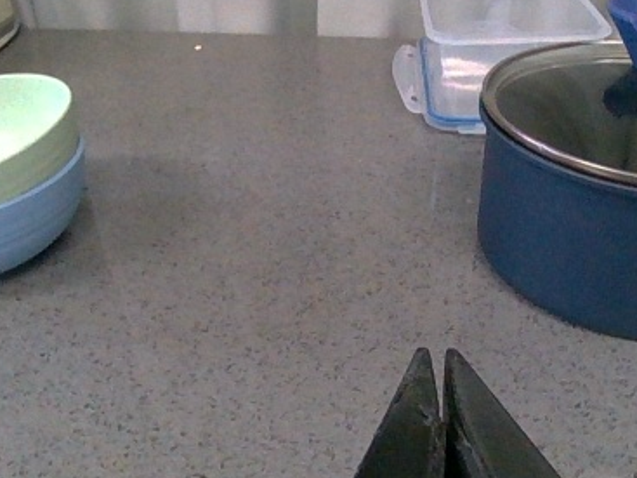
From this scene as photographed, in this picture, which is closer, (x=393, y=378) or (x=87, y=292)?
(x=393, y=378)

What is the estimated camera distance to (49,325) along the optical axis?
1.117 feet

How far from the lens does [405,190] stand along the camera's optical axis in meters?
0.435

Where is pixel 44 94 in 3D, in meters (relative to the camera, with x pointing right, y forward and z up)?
(-0.155, 0.397, 0.082)

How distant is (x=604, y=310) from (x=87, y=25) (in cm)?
63.1

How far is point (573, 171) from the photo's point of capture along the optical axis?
27.7 cm

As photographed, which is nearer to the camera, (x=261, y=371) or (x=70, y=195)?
(x=261, y=371)

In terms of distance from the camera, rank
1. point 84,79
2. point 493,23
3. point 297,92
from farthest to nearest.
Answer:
1. point 493,23
2. point 84,79
3. point 297,92

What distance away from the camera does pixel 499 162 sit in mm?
323

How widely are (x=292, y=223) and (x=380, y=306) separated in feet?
0.302

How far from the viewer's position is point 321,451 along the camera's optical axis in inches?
10.64

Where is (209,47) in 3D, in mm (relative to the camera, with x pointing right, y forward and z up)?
(-108, 686, 190)

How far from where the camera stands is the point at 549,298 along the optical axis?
324 millimetres

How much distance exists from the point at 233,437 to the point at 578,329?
166mm

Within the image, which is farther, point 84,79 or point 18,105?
point 84,79

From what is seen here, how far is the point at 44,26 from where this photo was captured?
75.6 centimetres

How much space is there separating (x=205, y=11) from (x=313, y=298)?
463 mm

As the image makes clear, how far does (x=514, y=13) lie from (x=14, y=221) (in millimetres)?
514

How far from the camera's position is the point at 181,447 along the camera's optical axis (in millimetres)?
276

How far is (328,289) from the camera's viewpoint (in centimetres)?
35.5

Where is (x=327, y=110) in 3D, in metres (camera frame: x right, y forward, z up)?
(0.007, 0.547, 0.102)

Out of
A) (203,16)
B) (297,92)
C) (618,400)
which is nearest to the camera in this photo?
(618,400)

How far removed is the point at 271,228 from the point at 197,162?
10.4 centimetres
